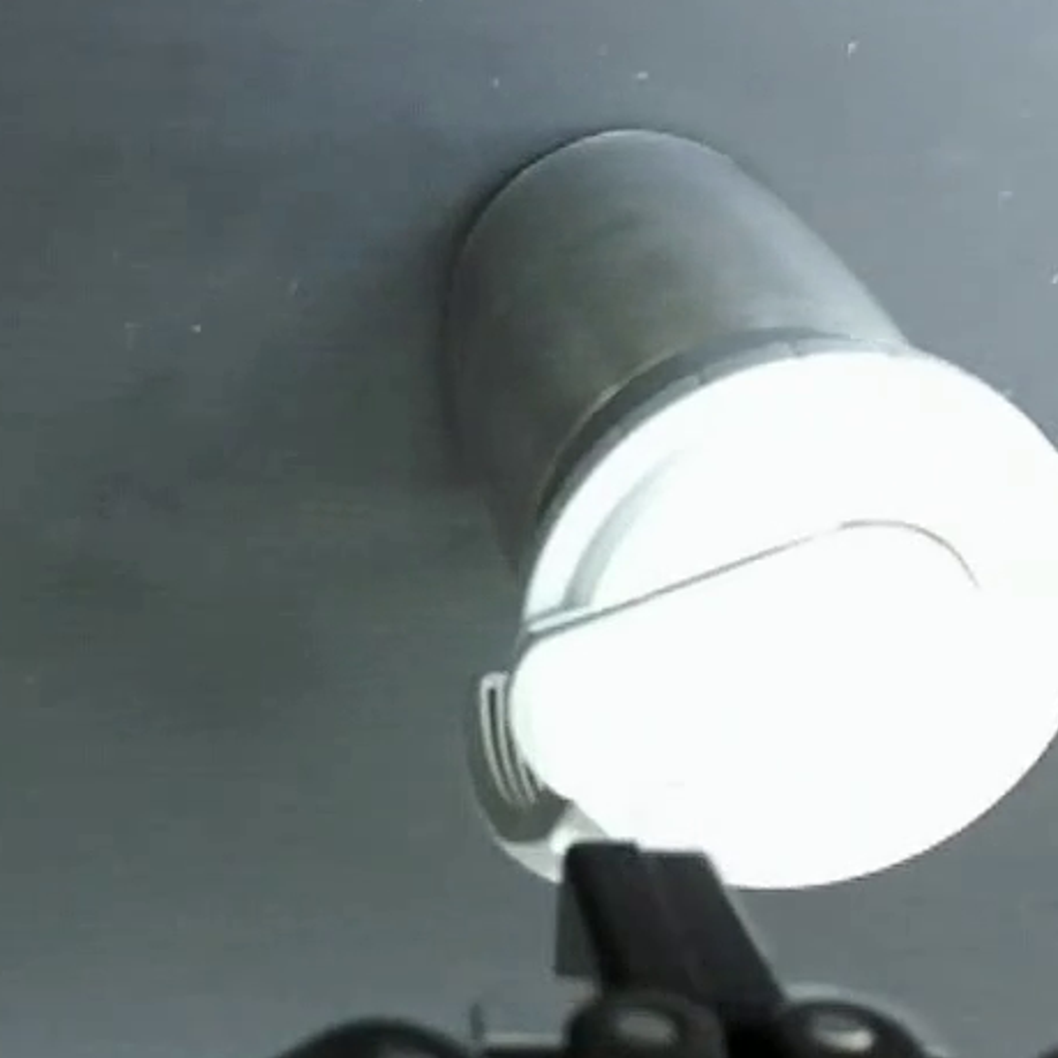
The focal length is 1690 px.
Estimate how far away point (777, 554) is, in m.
0.245
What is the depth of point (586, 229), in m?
0.361
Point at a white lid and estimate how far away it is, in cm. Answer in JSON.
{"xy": [830, 575], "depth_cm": 24.7}
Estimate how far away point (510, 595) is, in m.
0.508
